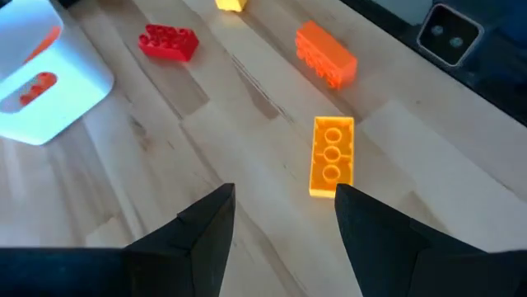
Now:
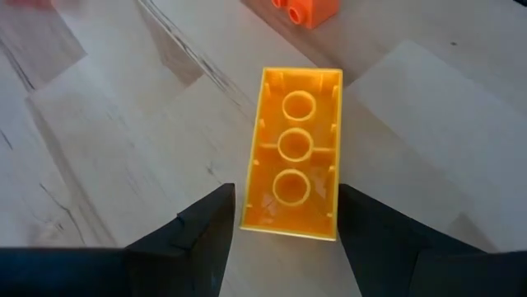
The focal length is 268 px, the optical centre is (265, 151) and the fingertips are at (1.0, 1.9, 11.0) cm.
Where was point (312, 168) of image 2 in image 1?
[340, 164]
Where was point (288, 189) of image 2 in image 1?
[329, 173]
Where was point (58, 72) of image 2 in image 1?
[194, 109]
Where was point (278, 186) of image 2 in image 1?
[325, 172]
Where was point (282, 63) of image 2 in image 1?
[322, 111]
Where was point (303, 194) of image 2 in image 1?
[337, 175]
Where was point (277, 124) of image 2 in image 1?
[323, 144]
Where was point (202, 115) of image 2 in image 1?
[279, 137]
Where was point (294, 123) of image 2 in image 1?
[331, 143]
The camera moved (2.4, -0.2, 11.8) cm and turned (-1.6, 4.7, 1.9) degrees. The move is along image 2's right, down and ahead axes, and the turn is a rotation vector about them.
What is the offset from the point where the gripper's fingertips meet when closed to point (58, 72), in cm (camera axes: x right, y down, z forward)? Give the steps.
Match in image 1: (194, 109)
Lens distortion: small
Without the rotation = (194, 109) rotated by (1.6, -4.7, -1.9) degrees = (168, 103)
Shift in x = 168 − 58 = 110 px
Pixels from centre = 168 − 265 = -97 px
Depth = (focal length × move right − pixels from centre × move ahead) / shift = (268 × 2.4 − (-97) × 11.8) / 110 = (643.2 − (-1144.6)) / 110 = 1787.8 / 110 = 16.3 cm
Right of the camera ≈ -12.8 cm
Down from the camera ≈ -4.8 cm
Offset = (right, down, depth) − fingertips = (-12.8, -4.8, 16.3) − (1.0, 1.9, 11.0) = (-13.8, -6.7, 5.3) cm
If I closed now, would that point be between the fingertips? no
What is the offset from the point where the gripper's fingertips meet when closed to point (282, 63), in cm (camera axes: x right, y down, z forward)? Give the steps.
Match in image 1: (322, 111)
Lens distortion: small
Without the rotation = (322, 111) rotated by (1.6, -4.7, -1.9) degrees = (298, 102)
Shift in y = 102 − 63 = 39 px
Pixels from centre = 102 − 151 = -49 px
Depth = (focal length × move down − pixels from centre × move ahead) / shift = (268 × (-0.2) − (-49) × 11.8) / 39 = (-53.6 − (-578.2)) / 39 = 524.6 / 39 = 13.5 cm
Right of the camera = (x − centre x) × depth / focal length = (282 − 265) × 13.5 / 268 = 0.9 cm
Down from the camera = (y − centre y) × depth / focal length = (63 − 151) × 13.5 / 268 = -4.4 cm
Offset = (right, down, depth) − fingertips = (0.9, -4.4, 13.5) − (1.0, 1.9, 11.0) = (-0.1, -6.3, 2.5) cm
If I closed now, would that point be between the fingertips? no
